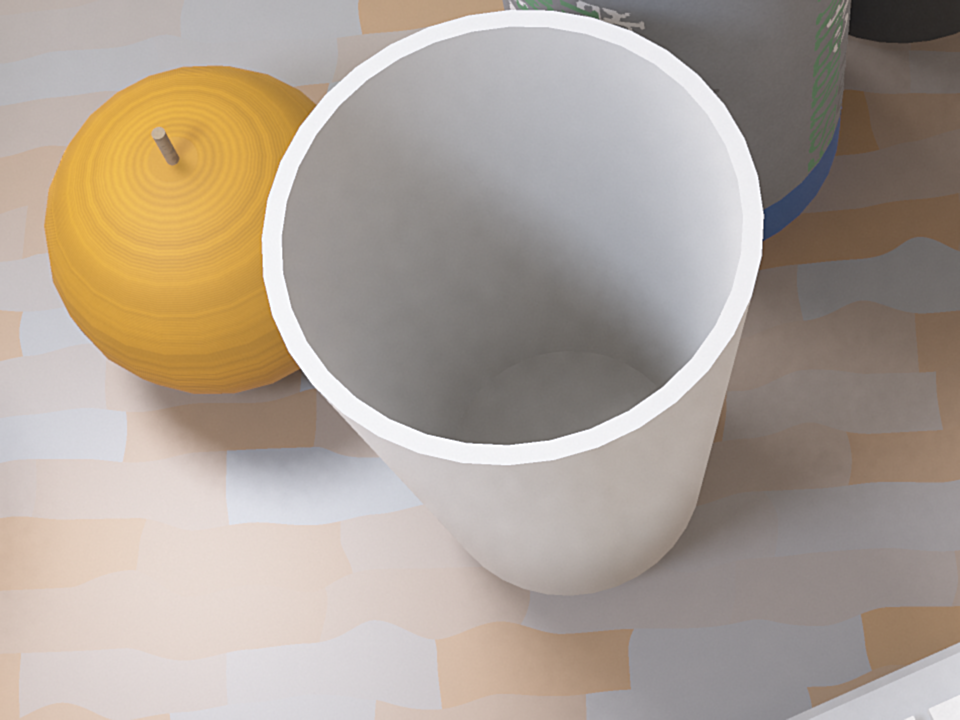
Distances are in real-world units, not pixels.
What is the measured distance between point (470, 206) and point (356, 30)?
106 millimetres

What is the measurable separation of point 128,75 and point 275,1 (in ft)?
0.122

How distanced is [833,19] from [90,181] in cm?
14.1

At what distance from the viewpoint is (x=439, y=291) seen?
0.376m

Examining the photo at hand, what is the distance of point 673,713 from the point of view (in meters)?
0.387

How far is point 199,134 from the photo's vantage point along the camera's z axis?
378 millimetres

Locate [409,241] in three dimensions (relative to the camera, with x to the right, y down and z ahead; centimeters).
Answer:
(-1.2, -2.1, 35.8)

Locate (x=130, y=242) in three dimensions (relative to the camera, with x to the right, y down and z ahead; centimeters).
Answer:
(-6.5, -2.2, 37.5)

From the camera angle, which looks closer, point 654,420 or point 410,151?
point 654,420

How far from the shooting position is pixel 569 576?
1.242ft

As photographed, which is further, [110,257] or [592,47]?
[110,257]

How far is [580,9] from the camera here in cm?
33.9

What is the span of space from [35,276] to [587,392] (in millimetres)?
124

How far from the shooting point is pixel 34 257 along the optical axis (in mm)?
441

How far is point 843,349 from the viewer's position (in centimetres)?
41.0

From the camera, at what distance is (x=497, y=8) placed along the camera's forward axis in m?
0.451

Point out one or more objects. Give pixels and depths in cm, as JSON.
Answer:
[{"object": "cup", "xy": [524, 283], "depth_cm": 38.9}]

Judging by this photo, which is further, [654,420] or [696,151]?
[696,151]
